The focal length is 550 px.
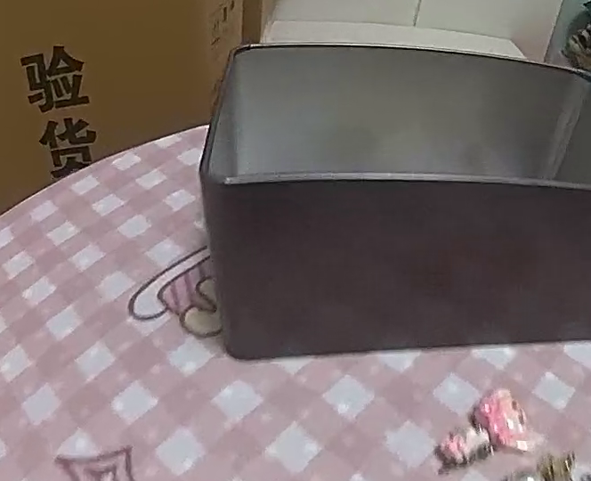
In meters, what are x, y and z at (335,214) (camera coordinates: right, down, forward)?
(0.010, -0.007, 0.139)

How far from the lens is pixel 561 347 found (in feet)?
0.578

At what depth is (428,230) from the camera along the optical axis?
0.143 m

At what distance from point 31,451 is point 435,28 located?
1481 mm

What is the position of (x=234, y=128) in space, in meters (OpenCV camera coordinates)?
(-0.025, -0.045, 0.217)

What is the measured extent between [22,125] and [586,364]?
87.6cm

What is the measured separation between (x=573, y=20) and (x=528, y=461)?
1456 millimetres

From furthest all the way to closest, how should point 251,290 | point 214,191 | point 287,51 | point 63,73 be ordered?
1. point 63,73
2. point 287,51
3. point 251,290
4. point 214,191

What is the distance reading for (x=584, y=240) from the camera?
14.6 centimetres

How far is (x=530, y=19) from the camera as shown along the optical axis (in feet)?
4.442

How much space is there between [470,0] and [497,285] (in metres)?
1.416

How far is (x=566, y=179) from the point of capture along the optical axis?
0.223 meters

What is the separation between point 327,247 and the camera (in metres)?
0.146

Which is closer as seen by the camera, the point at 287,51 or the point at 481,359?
the point at 481,359

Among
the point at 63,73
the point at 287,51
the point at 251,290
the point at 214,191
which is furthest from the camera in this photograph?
the point at 63,73

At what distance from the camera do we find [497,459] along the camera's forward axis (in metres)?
0.144

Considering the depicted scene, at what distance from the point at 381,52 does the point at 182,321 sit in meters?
0.122

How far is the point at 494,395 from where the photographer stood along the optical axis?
159mm

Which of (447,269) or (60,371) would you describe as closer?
(447,269)

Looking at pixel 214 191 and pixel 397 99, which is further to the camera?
pixel 397 99

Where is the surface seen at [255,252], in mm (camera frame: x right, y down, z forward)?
(-11, 3, 146)

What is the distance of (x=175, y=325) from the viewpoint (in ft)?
0.617
